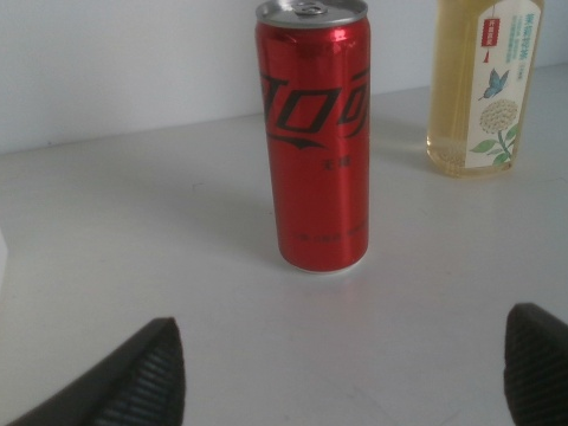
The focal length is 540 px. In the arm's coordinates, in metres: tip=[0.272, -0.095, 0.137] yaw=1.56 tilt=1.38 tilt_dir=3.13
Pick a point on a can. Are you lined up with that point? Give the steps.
Can: at (314, 130)
Spot straight below the gripper: below the image
Gap right in the image ≈ -0.010 m
Gap up in the image ≈ 0.156 m
Image right, in the arm's axes = (cos(yaw), sin(yaw)) = (cos(1.56), sin(1.56)) = (0.011, 1.000)
Image up, in the arm's axes = (-sin(yaw), cos(yaw)) = (-1.000, 0.011)
Move = gap right × image right + gap up × image up = -0.010 × (0.011, 1.000) + 0.156 × (-1.000, 0.011) = (-0.156, -0.008) m
Goal = tip + move = (0.272, -0.095) + (-0.156, -0.008) = (0.116, -0.103) m
Length of the move = √((-0.156)² + (-0.008)²) = 0.156 m
Lined up (within 0.02 m)? 0.156 ≥ 0.02, so no
